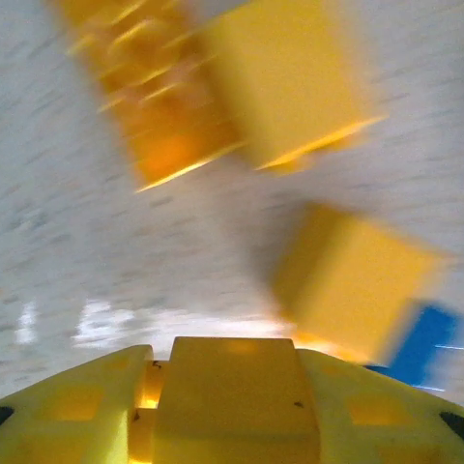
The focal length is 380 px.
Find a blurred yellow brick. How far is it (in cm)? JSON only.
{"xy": [355, 280], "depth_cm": 10.8}
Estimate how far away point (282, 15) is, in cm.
8.8
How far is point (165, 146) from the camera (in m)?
0.101
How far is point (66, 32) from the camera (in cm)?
11.0
